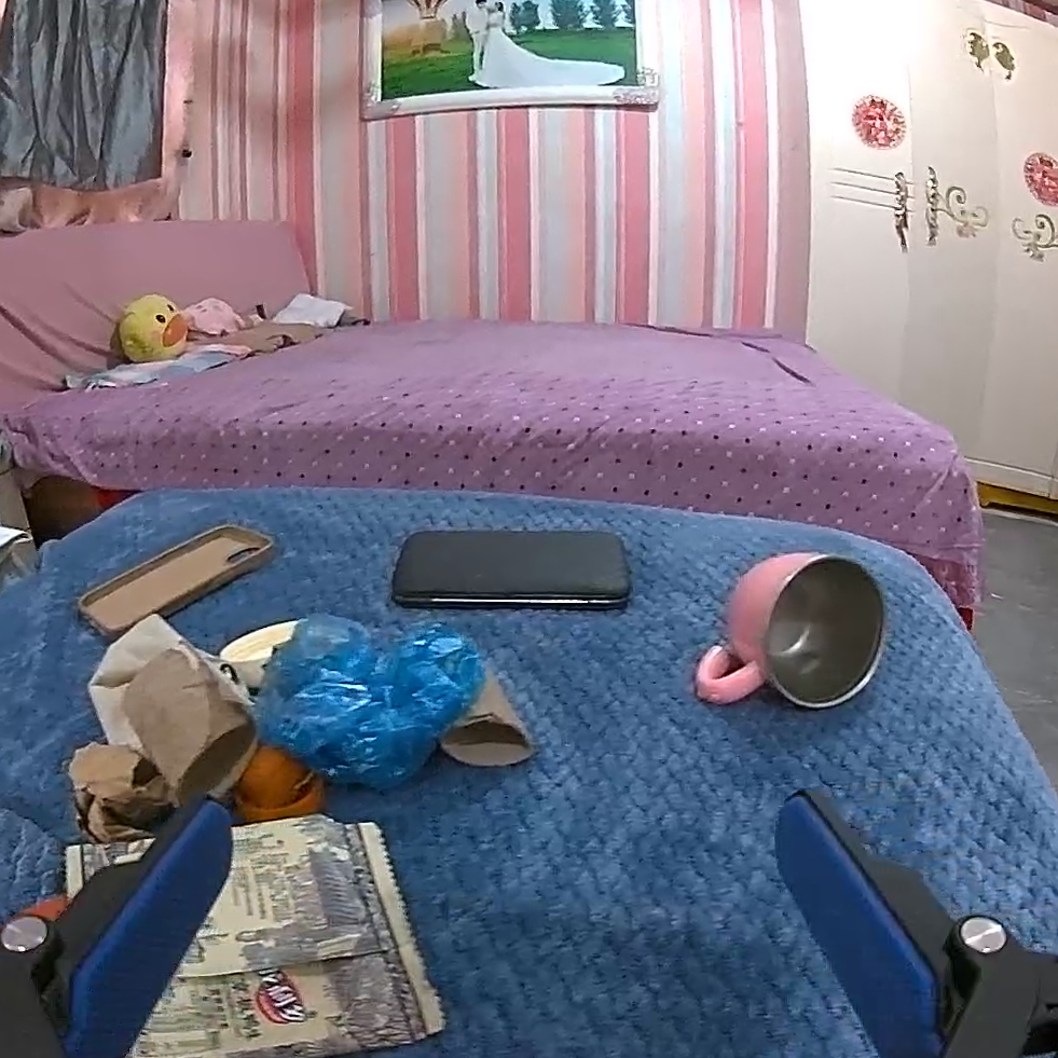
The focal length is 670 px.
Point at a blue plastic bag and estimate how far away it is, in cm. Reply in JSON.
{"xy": [363, 712], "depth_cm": 25.6}
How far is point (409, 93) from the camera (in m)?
2.38
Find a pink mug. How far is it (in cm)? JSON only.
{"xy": [807, 619], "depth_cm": 34.0}
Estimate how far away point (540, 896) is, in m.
0.23
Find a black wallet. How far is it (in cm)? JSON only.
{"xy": [441, 566], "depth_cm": 44.4}
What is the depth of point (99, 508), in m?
1.30
